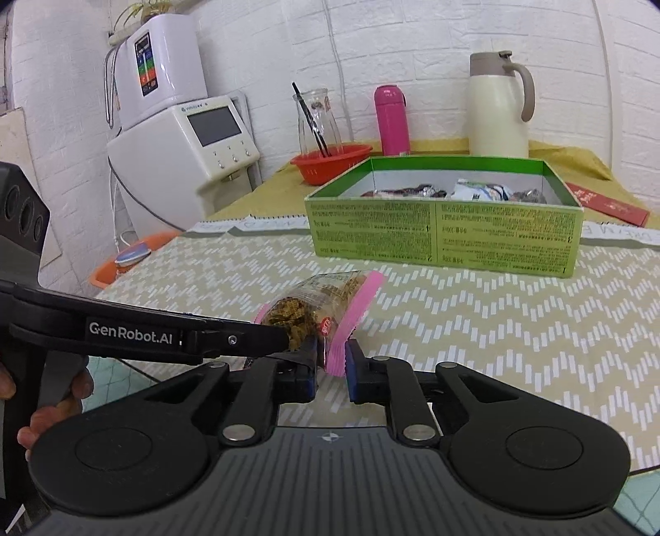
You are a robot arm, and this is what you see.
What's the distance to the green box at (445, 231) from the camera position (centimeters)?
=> 26.7cm
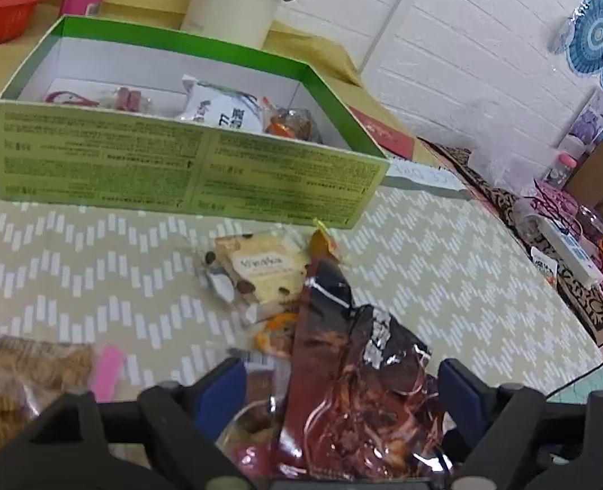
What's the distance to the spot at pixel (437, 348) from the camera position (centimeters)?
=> 27.7cm
